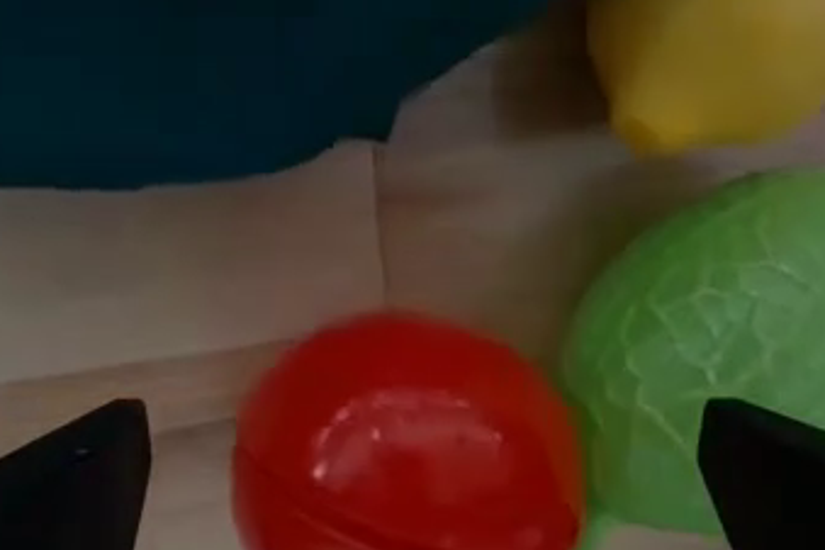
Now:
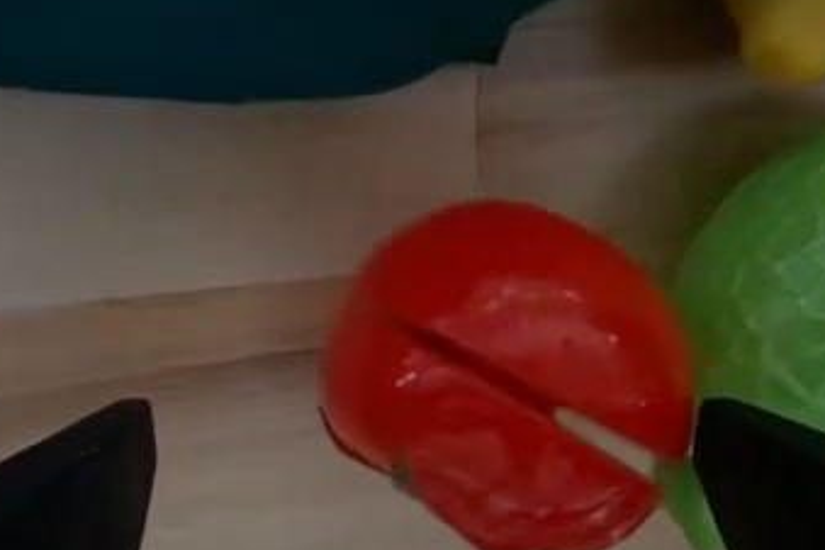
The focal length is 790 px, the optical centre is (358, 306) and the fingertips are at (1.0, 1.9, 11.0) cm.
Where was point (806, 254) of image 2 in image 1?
[689, 303]
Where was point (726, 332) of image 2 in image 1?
[602, 373]
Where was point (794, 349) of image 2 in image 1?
[669, 391]
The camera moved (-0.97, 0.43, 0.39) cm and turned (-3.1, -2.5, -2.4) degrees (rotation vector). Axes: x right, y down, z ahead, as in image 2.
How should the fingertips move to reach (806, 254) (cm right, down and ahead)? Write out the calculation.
In image 1: (689, 303)
Lens distortion: small
Without the rotation = (689, 303) rotated by (3.1, 2.5, 2.4) degrees = (731, 275)
Shift in x = 731 - 806 = -75 px
Pixels from centre = 731 - 358 = 373 px
Depth = (focal length · move right - pixels from centre · move ahead) / shift = (790 · (-0.97) - 373 · 0.39) / (-75) = (-766.3 - 145.47) / (-75) = -911.77 / (-75) = 12.2 cm
Right of the camera = (x - centre x) · depth / focal length = (806 - 358) · 12.2 / 790 = 6.9 cm
Down from the camera = (y - centre y) · depth / focal length = (254 - 306) · 12.2 / 790 = -0.8 cm
From the fingertips = (right, down, depth) - fingertips = (6.9, -0.8, 12.2) - (1.0, 1.9, 11.0) = (5.9, -2.7, 1.2) cm
Would closing now pinch that exact spot? no
